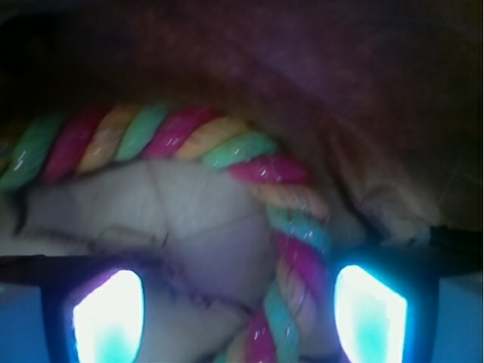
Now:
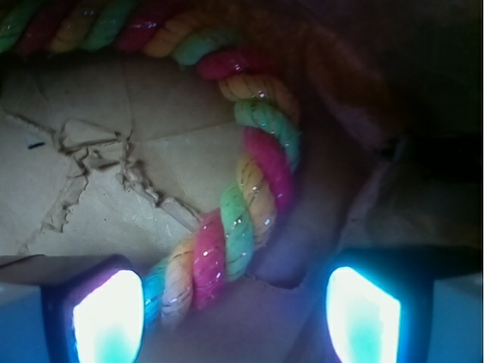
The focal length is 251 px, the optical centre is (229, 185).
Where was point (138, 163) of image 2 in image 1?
[177, 268]
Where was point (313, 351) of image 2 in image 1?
out of view
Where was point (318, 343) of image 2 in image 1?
out of view
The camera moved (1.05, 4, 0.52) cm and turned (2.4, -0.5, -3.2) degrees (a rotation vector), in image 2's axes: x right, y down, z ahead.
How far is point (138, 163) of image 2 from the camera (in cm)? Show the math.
Same point in image 1: (177, 268)
Lens distortion: small
With the camera's turn undone = (177, 268) rotated by (-2.4, 0.5, 3.2) degrees = (174, 277)
Parallax in y = 277 − 163 = 114 px
Pixels from centre = 277 − 185 = 92 px
Depth = (focal length × move down − pixels from centre × move ahead) ÷ parallax = (251 × 4 − 92 × 0.52) ÷ 114 = (1004 − 47.84) ÷ 114 = 956.16 ÷ 114 = 8.4 cm
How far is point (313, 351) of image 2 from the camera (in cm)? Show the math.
Same point in image 1: out of view, so can't triangulate
Depth by eye ≈ 7.8 cm
